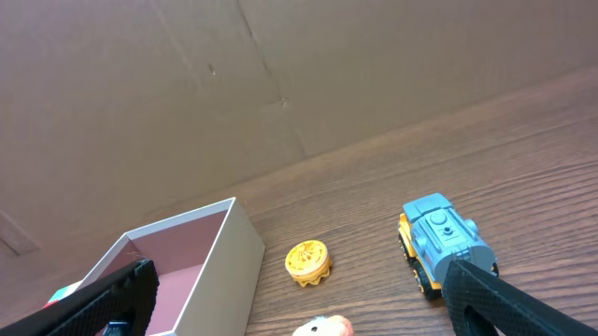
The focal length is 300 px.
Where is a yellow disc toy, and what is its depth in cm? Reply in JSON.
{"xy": [308, 262], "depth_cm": 34.0}
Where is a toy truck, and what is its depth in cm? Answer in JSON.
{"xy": [439, 236], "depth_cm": 23.8}
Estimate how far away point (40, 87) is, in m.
0.617
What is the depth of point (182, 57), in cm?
56.9
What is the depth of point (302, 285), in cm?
33.9
